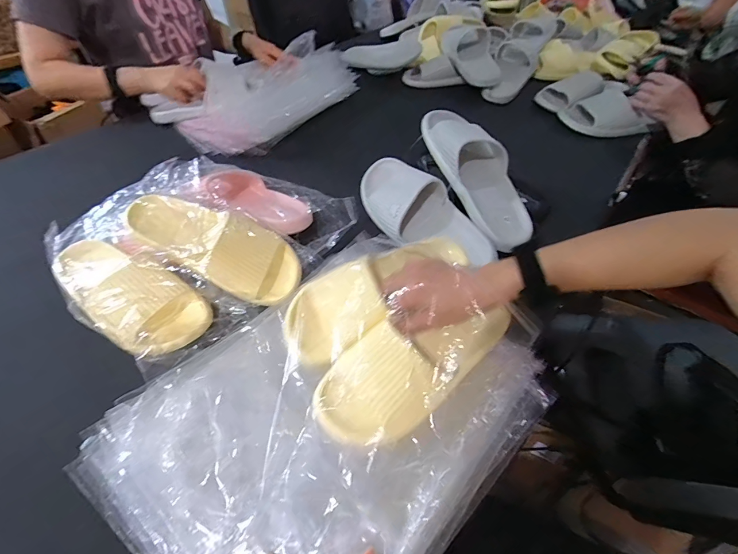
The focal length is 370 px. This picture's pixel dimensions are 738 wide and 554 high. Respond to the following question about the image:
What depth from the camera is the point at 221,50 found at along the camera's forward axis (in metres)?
1.182

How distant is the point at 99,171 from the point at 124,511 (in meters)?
0.996

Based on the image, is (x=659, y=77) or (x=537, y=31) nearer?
(x=659, y=77)

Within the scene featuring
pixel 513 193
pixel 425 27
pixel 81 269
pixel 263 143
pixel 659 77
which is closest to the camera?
pixel 81 269

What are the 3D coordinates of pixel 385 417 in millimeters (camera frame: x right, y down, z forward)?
(17, 139, 367)

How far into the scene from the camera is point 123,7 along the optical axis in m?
0.881

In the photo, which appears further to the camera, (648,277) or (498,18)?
(498,18)

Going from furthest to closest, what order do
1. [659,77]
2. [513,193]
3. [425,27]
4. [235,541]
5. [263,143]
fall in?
1. [425,27]
2. [659,77]
3. [263,143]
4. [513,193]
5. [235,541]

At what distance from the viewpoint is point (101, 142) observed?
1.013 m

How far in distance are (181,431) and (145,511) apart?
6.8 centimetres

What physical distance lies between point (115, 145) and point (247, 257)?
85.1 centimetres

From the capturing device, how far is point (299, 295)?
0.447 meters

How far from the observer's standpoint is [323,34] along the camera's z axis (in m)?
1.846

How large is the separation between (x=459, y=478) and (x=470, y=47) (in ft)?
3.723

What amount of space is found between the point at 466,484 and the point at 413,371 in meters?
0.118

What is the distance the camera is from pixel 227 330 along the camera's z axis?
47.0cm

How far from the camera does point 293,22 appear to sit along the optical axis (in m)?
1.729

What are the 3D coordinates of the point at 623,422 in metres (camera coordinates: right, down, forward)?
(0.483, 0.275, 0.700)

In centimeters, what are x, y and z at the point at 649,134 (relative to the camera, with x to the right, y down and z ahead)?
(66.3, -33.6, 87.3)

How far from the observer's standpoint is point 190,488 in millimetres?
342

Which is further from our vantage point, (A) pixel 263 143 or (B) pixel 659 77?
(B) pixel 659 77

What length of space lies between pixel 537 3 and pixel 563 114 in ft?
3.358

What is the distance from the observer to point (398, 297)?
398 millimetres
